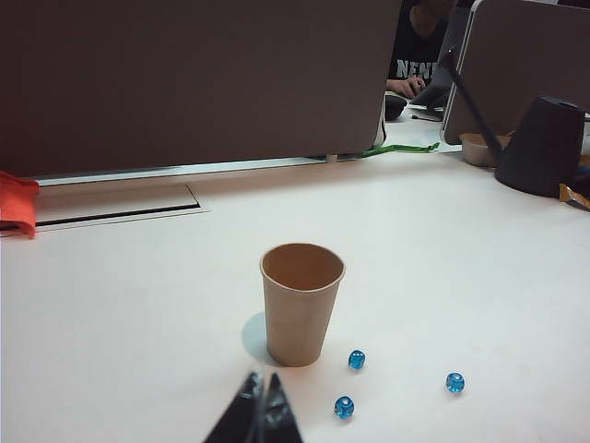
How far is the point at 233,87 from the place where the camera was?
2.351 feet

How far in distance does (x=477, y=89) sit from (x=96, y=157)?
82.8cm

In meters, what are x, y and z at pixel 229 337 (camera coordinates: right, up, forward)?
(-0.072, -0.111, 0.406)

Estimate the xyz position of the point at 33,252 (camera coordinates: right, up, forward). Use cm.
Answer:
(-32.3, -3.6, 50.5)

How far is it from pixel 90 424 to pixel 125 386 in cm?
3.8

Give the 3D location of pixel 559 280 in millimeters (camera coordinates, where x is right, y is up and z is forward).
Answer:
(339, -76, 557)

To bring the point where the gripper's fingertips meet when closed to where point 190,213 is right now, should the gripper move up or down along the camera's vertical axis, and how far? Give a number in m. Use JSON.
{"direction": "up", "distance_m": 0.051}

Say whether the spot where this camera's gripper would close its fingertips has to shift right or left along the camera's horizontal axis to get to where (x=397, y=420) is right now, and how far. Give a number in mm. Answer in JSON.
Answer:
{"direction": "right", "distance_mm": 86}

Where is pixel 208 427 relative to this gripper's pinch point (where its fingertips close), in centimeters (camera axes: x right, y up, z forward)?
(-6.2, -11.8, 22.5)

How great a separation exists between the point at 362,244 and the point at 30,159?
51.0 cm

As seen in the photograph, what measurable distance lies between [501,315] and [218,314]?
31.6 centimetres

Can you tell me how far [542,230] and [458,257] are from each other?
204 millimetres

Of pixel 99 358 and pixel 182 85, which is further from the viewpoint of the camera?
pixel 182 85

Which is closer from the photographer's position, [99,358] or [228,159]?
[99,358]

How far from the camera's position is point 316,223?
2.093ft

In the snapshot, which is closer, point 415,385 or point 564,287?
point 415,385

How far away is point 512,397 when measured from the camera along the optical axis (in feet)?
1.223

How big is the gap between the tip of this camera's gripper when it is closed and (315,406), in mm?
275

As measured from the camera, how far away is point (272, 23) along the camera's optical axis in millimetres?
696

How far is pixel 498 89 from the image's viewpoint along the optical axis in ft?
3.260

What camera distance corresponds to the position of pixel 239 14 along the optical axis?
0.665m

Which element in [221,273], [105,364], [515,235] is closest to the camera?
[105,364]

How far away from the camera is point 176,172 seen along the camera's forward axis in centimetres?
77.1

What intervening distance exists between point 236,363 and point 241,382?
22 mm

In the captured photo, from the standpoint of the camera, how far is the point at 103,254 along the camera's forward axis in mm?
514

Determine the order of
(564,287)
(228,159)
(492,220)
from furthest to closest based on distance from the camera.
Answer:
(228,159)
(492,220)
(564,287)

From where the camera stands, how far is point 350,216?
672mm
